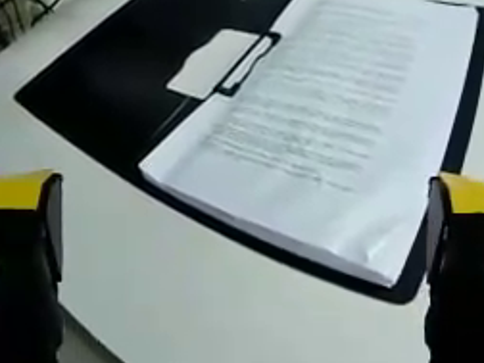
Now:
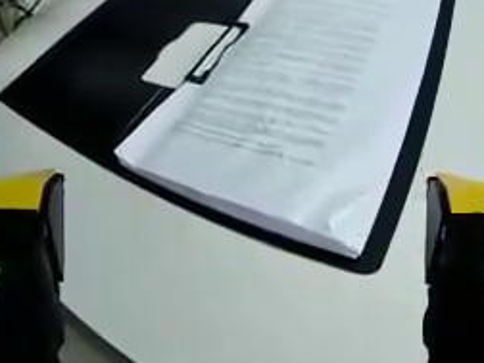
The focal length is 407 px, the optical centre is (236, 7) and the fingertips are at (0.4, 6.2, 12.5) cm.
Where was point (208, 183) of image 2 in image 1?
[239, 205]
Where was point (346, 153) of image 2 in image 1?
[384, 179]
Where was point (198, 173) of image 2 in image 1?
[229, 194]
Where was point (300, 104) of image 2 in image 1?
[336, 124]
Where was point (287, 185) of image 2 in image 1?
[324, 212]
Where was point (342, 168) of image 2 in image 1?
[380, 194]
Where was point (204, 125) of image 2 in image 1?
[234, 142]
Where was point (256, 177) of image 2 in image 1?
[290, 201]
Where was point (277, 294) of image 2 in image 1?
[308, 323]
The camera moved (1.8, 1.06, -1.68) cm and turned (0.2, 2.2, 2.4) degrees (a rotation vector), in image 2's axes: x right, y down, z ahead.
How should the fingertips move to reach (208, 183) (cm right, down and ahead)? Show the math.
Match in image 1: (239, 205)
Lens distortion: too large to triangulate
Estimated depth ~ 27.6 cm
Right of the camera ~ -2.1 cm
Down from the camera ~ 12.8 cm
Offset = (right, down, depth) - fingertips = (-2.1, 12.8, 27.6) - (0.4, 6.2, 12.5) = (-2.5, 6.6, 15.1) cm
Between the fingers? no
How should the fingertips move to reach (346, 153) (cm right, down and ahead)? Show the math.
Match in image 1: (384, 179)
Lens distortion: too large to triangulate
Estimated depth ~ 26.7 cm
Right of the camera ~ 7.7 cm
Down from the camera ~ 10.3 cm
Offset = (right, down, depth) - fingertips = (7.7, 10.3, 26.7) - (0.4, 6.2, 12.5) = (7.3, 4.1, 14.2) cm
Between the fingers? no
